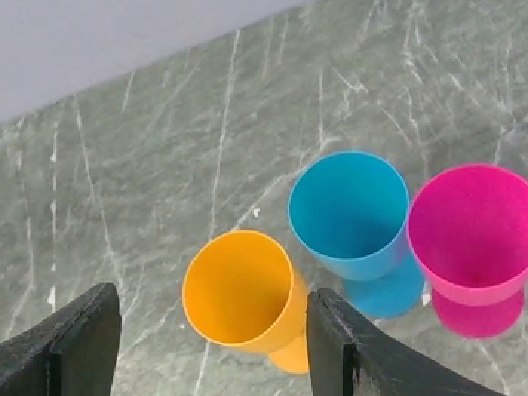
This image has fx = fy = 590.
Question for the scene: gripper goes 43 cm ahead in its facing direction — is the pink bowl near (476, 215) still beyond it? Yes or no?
No
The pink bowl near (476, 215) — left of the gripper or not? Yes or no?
No
